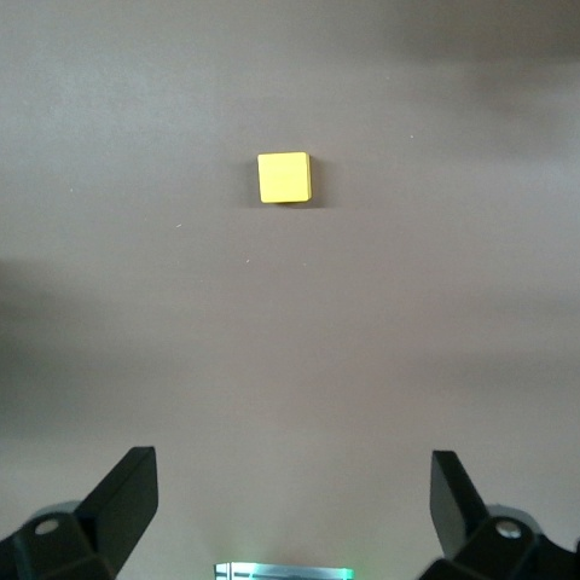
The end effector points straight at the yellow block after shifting 3.2 centimetres left and 14.5 centimetres up.
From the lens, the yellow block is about 47.9 centimetres away.
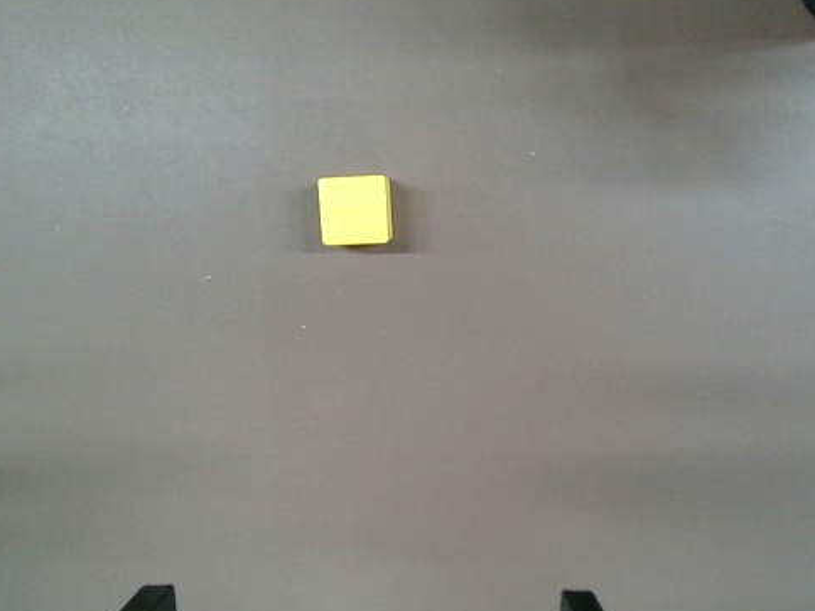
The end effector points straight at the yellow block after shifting 3.2 centimetres left and 14.2 centimetres up.
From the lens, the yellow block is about 47.9 centimetres away.
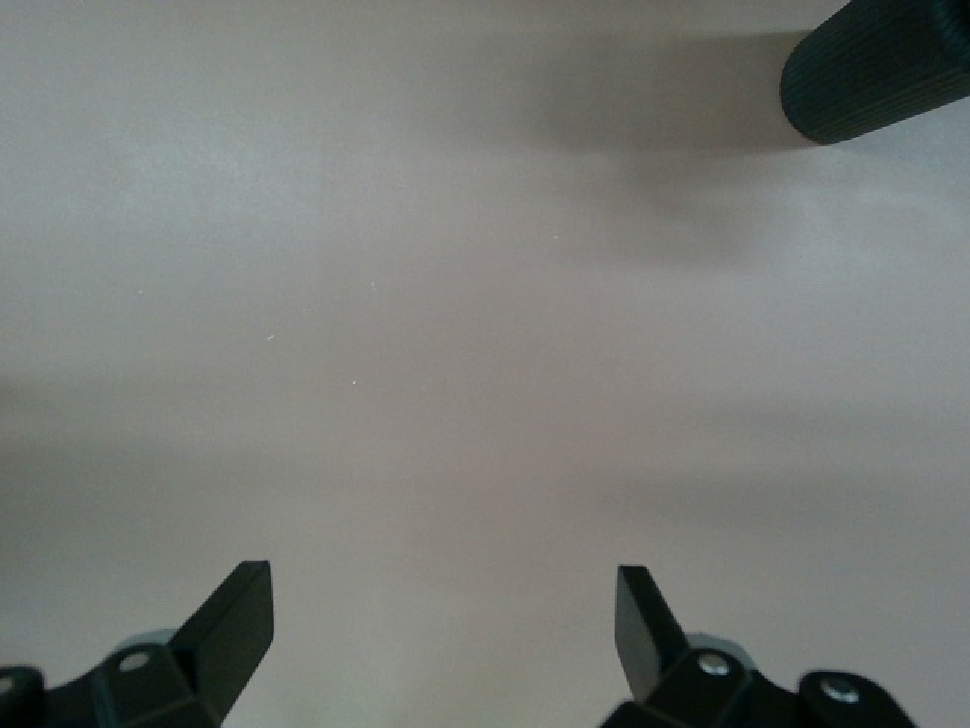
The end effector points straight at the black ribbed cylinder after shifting 25.7 centimetres right and 22.4 centimetres up.
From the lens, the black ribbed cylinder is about 35.9 centimetres away.
